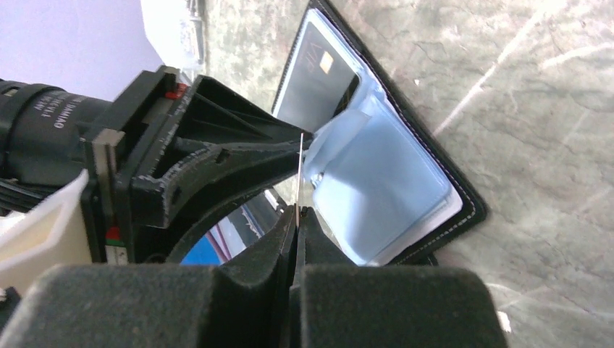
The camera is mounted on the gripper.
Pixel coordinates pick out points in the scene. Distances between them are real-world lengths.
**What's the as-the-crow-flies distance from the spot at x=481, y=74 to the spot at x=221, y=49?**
30.8 centimetres

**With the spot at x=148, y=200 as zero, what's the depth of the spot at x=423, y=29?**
2.4 centimetres

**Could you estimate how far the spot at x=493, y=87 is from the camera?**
11.6 centimetres

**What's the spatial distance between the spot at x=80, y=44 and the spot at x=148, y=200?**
64.3 centimetres

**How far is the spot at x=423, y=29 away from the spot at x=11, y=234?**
16.5 centimetres

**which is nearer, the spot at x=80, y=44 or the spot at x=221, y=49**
The spot at x=221, y=49

